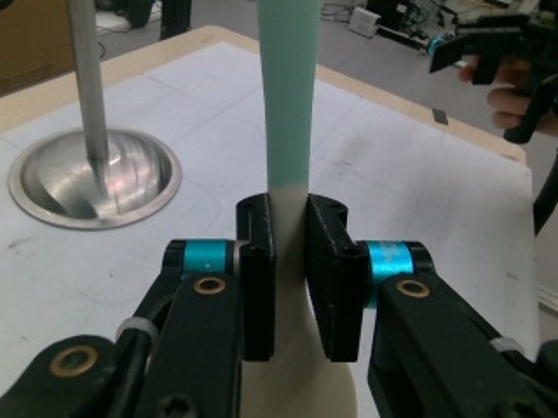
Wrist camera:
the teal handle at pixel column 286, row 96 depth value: 85 millimeters
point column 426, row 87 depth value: 2520 millimeters
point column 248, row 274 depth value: 74 millimeters
